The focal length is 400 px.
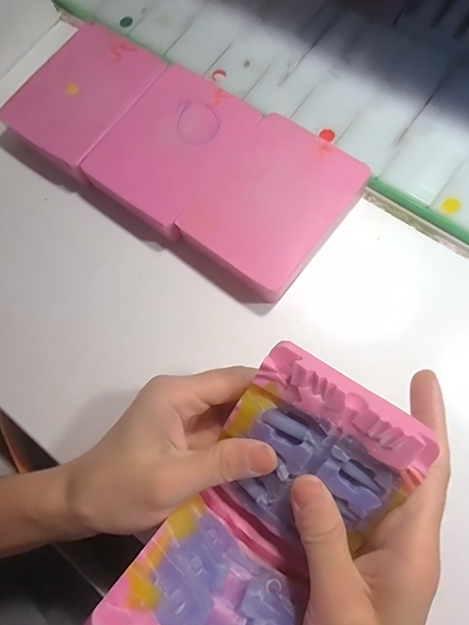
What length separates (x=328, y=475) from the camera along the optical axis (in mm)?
172

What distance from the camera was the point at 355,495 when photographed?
0.566 ft

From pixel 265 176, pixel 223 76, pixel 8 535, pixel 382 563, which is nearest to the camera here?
pixel 382 563

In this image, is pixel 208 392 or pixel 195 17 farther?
pixel 195 17

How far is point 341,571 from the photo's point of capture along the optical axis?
0.511ft

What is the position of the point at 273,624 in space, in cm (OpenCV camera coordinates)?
(1.7, 13.3, 16.7)

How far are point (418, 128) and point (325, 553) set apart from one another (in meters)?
0.264

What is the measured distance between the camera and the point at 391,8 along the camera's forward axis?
30.4 centimetres

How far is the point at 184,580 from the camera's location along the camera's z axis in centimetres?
16.0

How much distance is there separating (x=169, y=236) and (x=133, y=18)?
198 millimetres

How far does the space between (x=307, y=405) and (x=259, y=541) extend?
0.280ft

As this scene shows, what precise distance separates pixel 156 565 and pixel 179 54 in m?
0.332

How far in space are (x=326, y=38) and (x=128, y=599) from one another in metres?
0.360

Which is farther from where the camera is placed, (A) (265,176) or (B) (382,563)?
(A) (265,176)

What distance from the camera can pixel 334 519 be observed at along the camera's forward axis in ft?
0.553

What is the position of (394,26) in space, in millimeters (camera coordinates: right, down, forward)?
(121, -216, 300)

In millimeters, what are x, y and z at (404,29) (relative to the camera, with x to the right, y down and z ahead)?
(128, -213, 299)

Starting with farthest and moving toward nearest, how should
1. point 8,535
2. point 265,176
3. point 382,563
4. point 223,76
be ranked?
1. point 223,76
2. point 265,176
3. point 8,535
4. point 382,563

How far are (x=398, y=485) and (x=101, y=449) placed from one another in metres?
0.134

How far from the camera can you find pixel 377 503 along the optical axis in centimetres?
17.0

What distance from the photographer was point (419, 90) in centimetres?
27.8

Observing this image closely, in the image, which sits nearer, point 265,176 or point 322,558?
point 322,558

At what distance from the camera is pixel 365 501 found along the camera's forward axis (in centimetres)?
17.2
